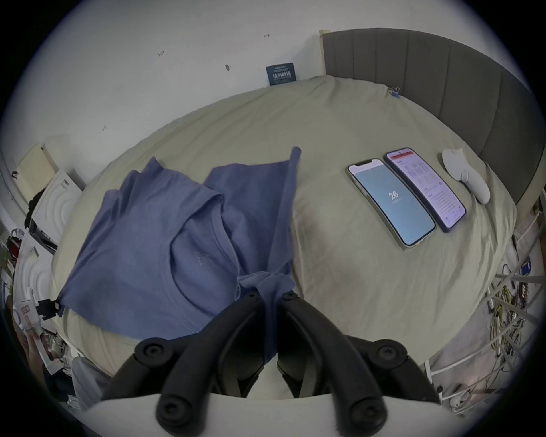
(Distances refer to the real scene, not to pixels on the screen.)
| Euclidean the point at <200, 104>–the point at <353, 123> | 97 cm. |
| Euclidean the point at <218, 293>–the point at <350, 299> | 13 cm. |
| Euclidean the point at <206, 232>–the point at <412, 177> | 31 cm. |
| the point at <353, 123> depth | 29 cm. |
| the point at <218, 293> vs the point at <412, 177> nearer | The point at <218, 293>. |
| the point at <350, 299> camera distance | 13 cm. |
